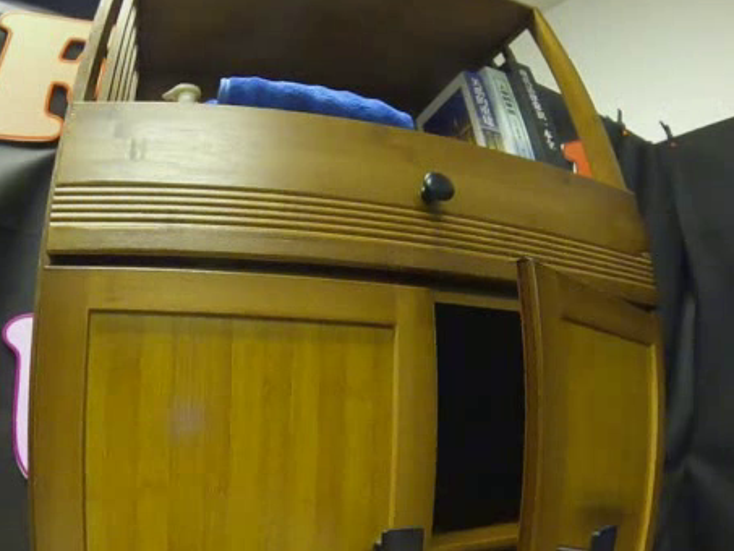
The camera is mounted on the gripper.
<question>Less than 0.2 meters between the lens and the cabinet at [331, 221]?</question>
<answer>No</answer>
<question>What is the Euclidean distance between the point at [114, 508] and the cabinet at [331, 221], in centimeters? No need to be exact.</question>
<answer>Approx. 26 centimeters</answer>
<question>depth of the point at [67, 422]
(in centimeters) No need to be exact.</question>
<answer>Approx. 26 centimeters</answer>
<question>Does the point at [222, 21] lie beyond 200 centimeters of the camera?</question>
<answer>No</answer>
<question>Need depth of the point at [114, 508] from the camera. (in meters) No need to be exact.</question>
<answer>Approx. 0.25 meters</answer>
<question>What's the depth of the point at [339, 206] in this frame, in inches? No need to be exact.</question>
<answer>Approx. 15 inches</answer>
